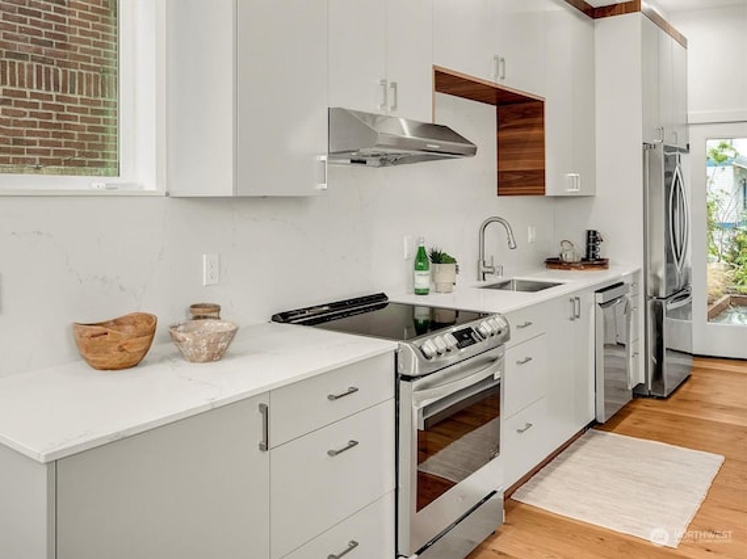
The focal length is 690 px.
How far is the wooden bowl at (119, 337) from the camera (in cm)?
192.4
